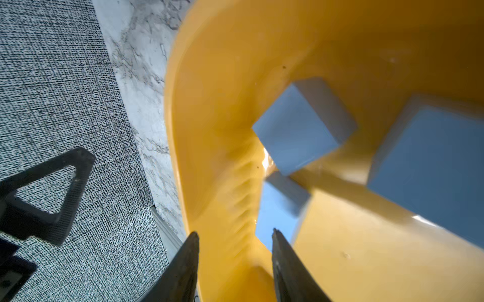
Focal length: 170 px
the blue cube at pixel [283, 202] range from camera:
4.2 inches.
